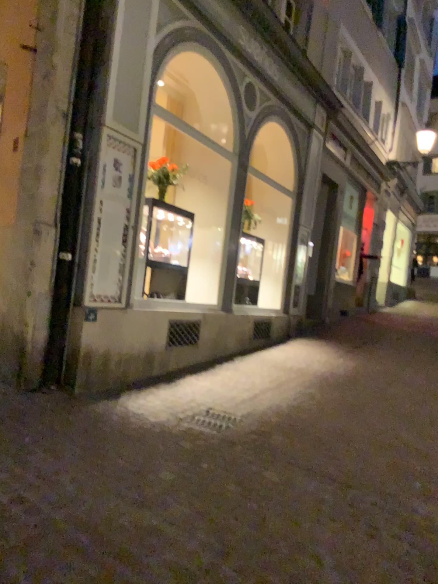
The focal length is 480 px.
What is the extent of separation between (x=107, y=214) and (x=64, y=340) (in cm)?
122

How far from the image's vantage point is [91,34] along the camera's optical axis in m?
4.28

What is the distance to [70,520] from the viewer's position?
6.98 ft

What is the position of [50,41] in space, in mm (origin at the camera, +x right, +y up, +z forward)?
(-1492, 2173, 4285)

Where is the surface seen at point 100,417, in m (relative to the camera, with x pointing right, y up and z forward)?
(-0.85, -0.96, 3.49)

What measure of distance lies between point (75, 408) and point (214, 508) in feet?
5.38

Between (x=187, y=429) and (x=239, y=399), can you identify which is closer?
(x=187, y=429)

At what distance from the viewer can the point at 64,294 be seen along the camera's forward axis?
14.0 feet

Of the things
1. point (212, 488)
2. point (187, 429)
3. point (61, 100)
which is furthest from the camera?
point (61, 100)

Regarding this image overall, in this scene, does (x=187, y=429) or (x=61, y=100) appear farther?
(x=61, y=100)

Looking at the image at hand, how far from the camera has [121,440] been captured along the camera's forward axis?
10.2ft

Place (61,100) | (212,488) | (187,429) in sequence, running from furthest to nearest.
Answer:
(61,100)
(187,429)
(212,488)

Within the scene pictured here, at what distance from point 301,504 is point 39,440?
1590 mm

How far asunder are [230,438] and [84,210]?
7.59 feet

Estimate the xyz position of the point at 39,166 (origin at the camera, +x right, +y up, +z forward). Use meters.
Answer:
(-1.58, 1.05, 4.24)

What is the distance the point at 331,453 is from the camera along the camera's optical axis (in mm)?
3318

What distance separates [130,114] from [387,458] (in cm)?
362

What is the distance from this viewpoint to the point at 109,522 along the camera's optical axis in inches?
84.5

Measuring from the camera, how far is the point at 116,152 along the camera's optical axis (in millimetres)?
4500

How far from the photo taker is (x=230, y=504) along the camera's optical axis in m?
2.45

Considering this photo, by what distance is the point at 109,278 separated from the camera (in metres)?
4.58

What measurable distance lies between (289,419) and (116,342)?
1.81m
